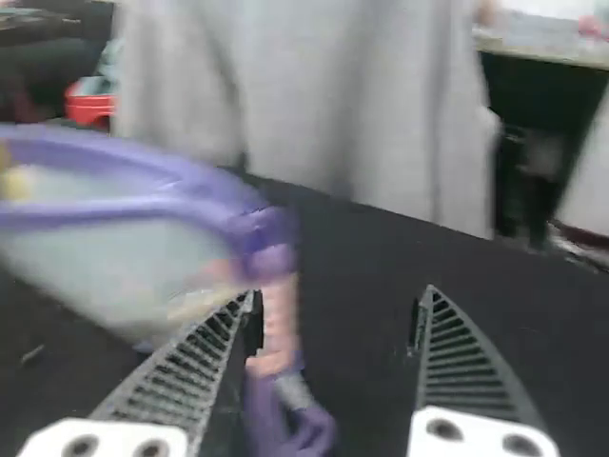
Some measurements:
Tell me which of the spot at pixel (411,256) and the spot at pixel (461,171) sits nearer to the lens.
the spot at pixel (411,256)
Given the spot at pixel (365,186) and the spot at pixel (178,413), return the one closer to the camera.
the spot at pixel (178,413)
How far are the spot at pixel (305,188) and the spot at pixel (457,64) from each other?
21.8 centimetres
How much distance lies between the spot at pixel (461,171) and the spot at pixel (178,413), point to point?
50.9 centimetres
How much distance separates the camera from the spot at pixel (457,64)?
48.3 centimetres
